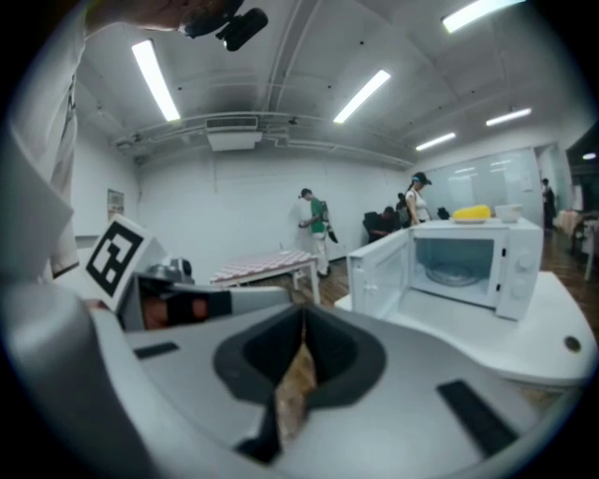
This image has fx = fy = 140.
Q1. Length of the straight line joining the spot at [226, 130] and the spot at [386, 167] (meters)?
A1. About 4.95 metres.

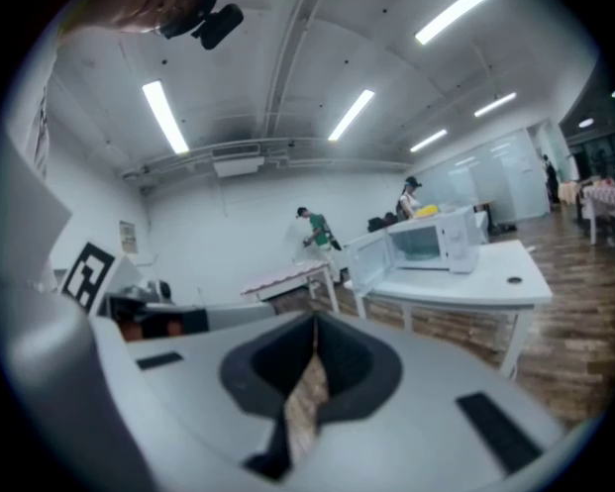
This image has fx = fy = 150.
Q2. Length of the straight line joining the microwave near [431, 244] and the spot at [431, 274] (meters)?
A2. About 0.31 metres.

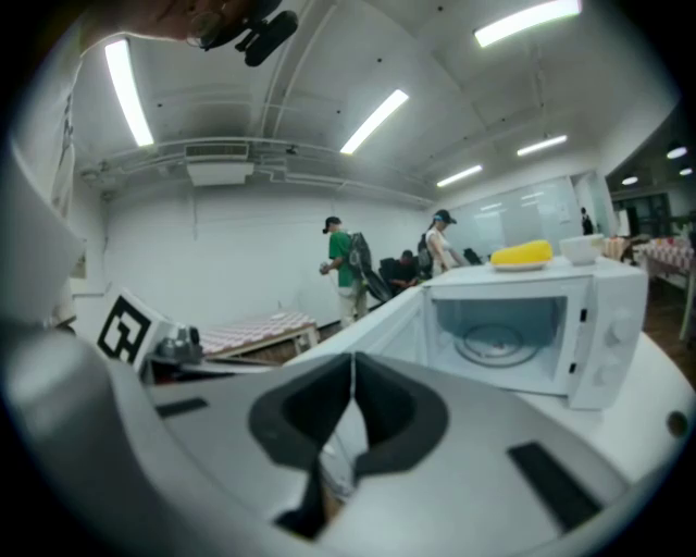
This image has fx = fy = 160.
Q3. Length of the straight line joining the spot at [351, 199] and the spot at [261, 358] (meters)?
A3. About 3.71 metres.

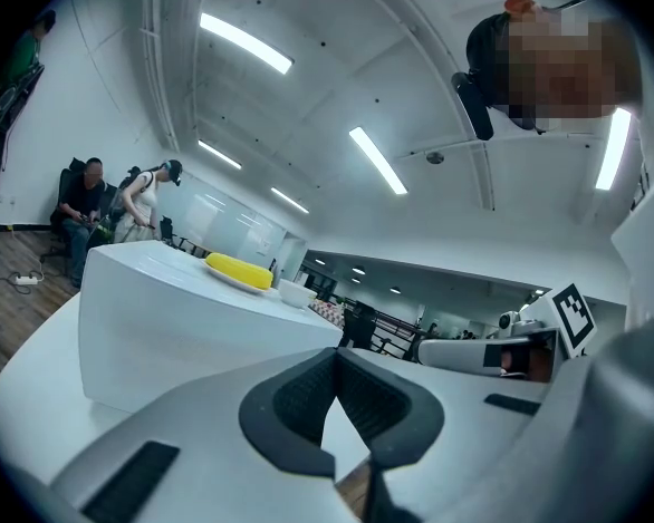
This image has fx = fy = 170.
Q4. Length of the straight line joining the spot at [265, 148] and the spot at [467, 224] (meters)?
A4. About 5.11 metres.

